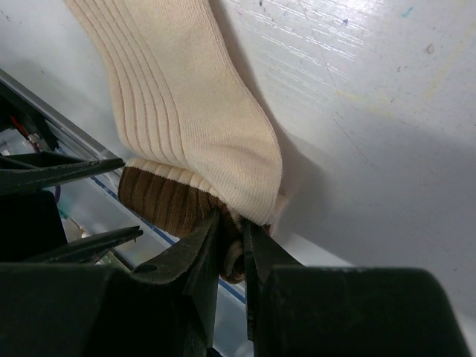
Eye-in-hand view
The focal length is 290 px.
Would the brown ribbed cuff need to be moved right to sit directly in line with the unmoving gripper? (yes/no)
Yes
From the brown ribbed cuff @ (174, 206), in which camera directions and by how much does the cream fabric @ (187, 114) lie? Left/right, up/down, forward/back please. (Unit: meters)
0.011 m right, then 0.041 m up, then 0.024 m back
